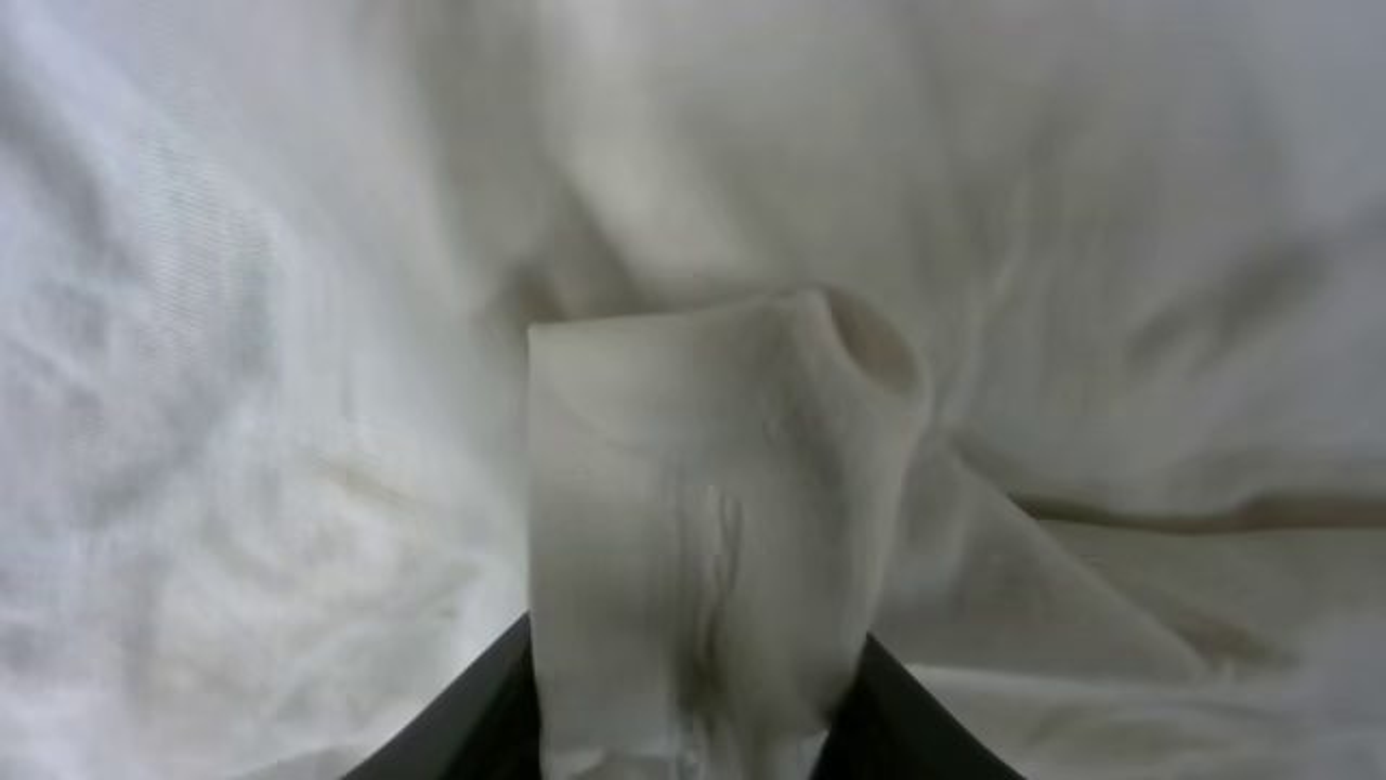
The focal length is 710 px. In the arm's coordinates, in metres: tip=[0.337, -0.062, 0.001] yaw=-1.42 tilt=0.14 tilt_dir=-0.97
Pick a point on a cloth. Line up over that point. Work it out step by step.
Cloth: pixel (330, 185)
Spot straight below the gripper: (688, 640)
Offset right in the picture ≈ -0.040 m
Offset up in the picture ≈ 0.059 m
Picture right, in the arm's axes = (cos(yaw), sin(yaw)) = (cos(-1.42), sin(-1.42)) = (0.150, -0.989)
Picture up, in the arm's axes = (-sin(yaw), cos(yaw)) = (0.989, 0.150)
Move = offset right × picture right + offset up × picture up = -0.040 × (0.150, -0.989) + 0.059 × (0.989, 0.150) = (0.052, 0.048) m
Goal = tip + move = (0.337, -0.062) + (0.052, 0.048) = (0.389, -0.014) m
Distance to move = √(0.052² + 0.048²) = 0.071 m
Already lined up (within 0.02 m)? 0.071 ≥ 0.02, so no
